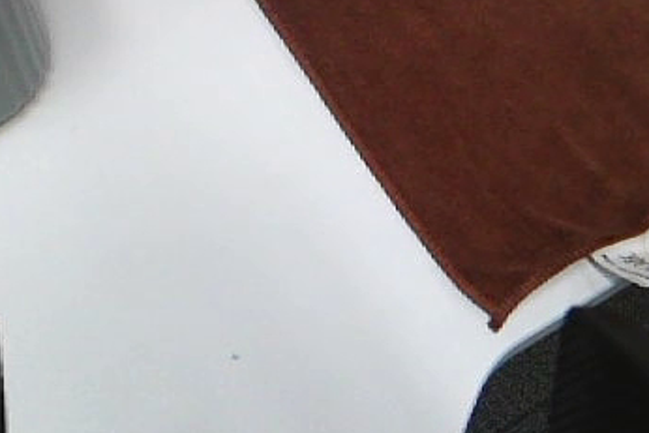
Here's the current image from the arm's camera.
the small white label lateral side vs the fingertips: Right.
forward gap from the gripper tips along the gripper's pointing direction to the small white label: 22.7 cm.
